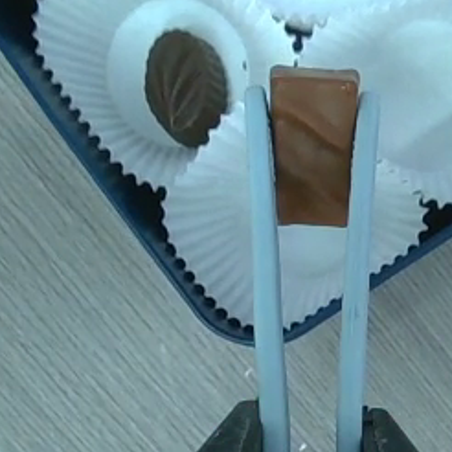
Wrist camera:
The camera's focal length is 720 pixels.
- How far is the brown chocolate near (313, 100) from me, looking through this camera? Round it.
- 16 centimetres
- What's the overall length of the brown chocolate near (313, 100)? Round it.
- 3 centimetres
